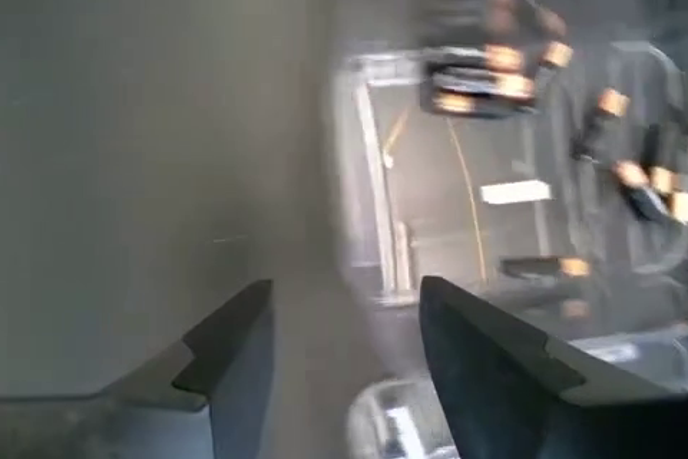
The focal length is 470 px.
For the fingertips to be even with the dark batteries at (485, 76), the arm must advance 19.0 cm.
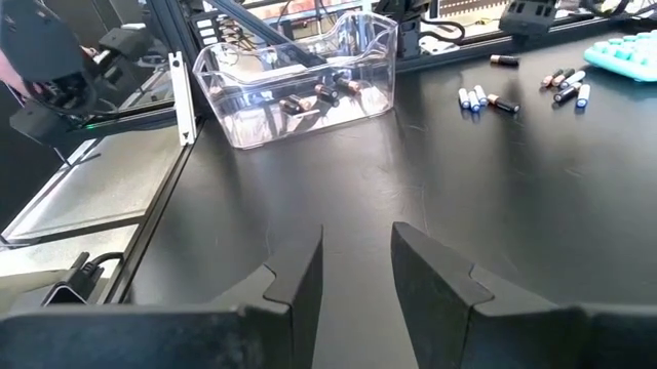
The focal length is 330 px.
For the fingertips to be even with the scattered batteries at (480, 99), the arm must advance 33.0 cm.
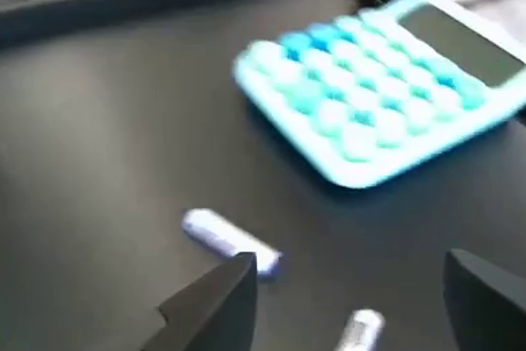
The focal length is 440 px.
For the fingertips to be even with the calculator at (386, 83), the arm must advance 15.7 cm.
